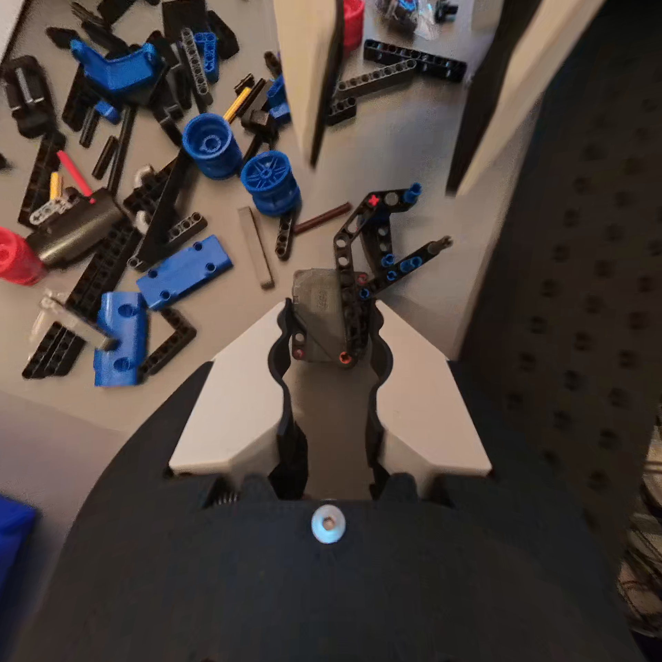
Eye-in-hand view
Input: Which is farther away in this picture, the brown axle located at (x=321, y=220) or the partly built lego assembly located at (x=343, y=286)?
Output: the brown axle
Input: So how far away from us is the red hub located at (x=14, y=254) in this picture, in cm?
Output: roughly 16.2 centimetres
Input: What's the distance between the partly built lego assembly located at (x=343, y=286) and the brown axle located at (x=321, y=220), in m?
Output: roughly 0.068 metres
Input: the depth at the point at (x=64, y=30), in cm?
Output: roughly 19.6 centimetres
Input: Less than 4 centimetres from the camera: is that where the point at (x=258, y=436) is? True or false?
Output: false
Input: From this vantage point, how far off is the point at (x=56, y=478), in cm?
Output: roughly 16.4 centimetres
